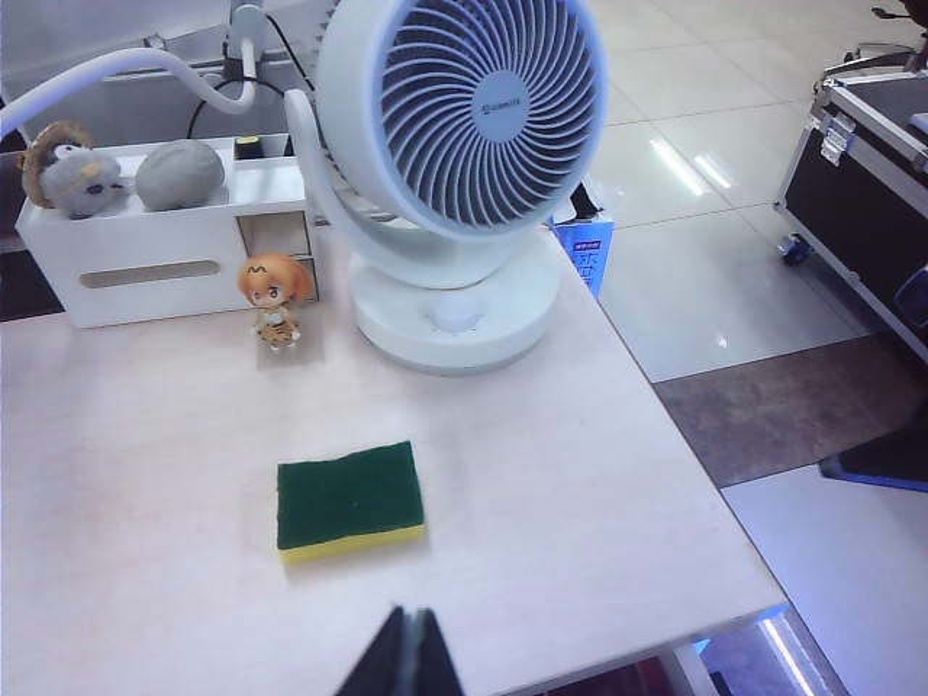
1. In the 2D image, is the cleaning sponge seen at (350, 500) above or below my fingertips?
above
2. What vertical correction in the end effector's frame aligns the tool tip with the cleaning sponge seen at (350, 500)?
9.8 inches down
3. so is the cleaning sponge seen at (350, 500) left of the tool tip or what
yes
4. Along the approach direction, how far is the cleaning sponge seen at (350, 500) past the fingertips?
11.8 inches
